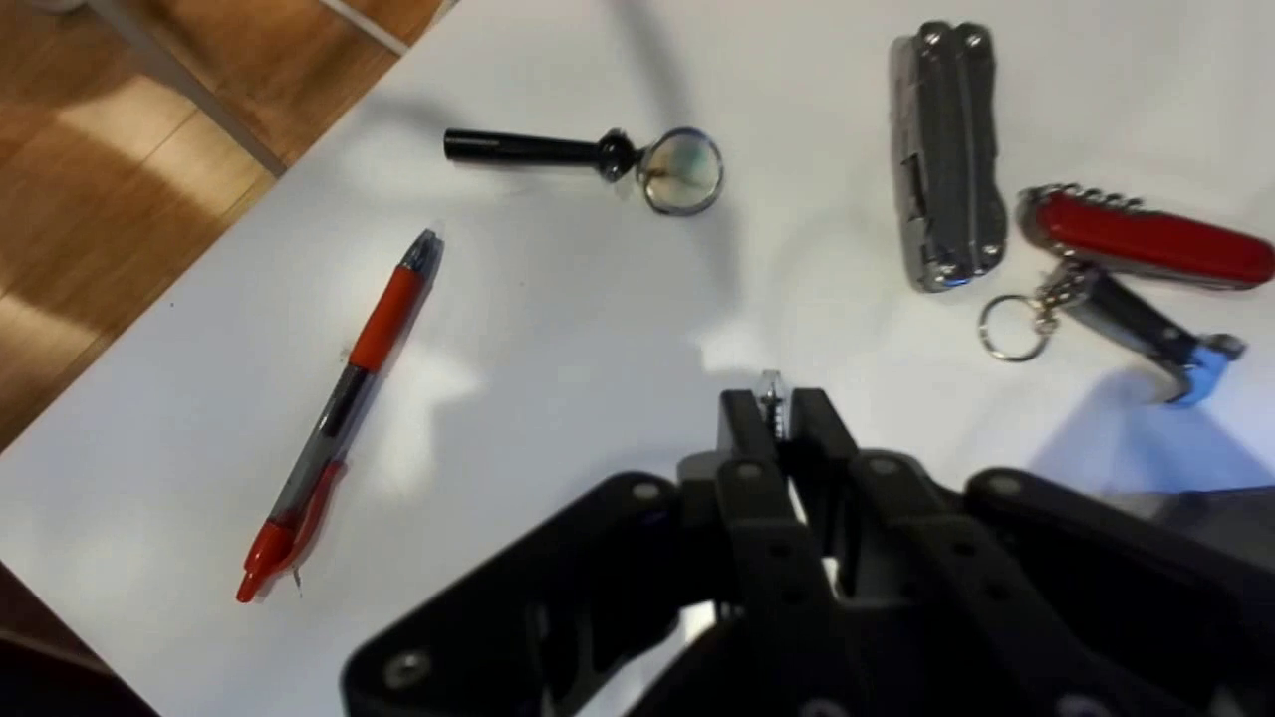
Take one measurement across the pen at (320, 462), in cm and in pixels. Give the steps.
True size ≈ 14.4 cm
Endpoints: (251, 599), (437, 237)
Size in pixels = sqrt((437 - 251)^2 + (599 - 237)^2) = 407 px
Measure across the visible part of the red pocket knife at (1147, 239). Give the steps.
True size ≈ 2.3 cm
Endpoints: (1139, 273), (1154, 210)
Size in pixels = sqrt((1154 - 1139)^2 + (273 - 210)^2) = 65 px
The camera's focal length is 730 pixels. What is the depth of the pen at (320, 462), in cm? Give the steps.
Depth = focal length * true size / size in pixels = 730 * 14.4 / 407 = 25.8 cm
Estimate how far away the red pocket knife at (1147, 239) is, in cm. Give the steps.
Depth = focal length * true size / size in pixels = 730 * 2.3 / 65 = 25.8 cm
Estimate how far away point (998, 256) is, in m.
0.261
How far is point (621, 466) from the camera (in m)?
0.270
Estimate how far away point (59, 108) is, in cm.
107.9
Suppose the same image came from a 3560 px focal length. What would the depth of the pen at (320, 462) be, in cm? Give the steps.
Depth = focal length * true size / size in pixels = 3560 * 14.4 / 407 = 126.0 cm
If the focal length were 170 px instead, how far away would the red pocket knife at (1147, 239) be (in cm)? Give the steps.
Depth = focal length * true size / size in pixels = 170 * 2.3 / 65 = 6.0 cm
